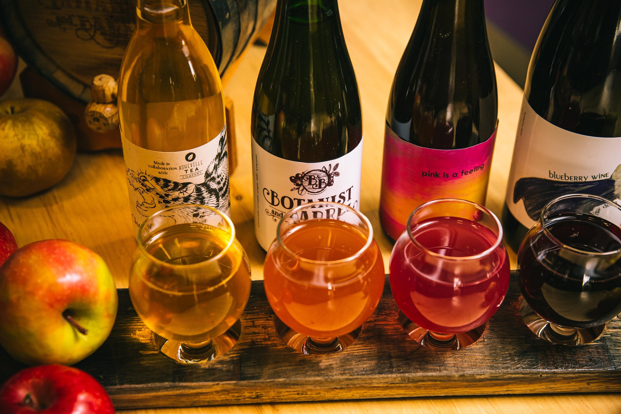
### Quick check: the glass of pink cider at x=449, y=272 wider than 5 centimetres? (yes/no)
Yes.

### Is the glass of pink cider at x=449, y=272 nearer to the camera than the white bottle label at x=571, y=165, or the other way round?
The glass of pink cider.

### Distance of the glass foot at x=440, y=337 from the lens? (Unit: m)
0.570 metres.

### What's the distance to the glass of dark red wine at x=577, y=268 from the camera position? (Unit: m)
0.524 metres.

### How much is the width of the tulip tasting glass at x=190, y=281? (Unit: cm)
6.6 centimetres.

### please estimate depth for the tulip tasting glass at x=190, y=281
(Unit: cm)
50.3 centimetres.

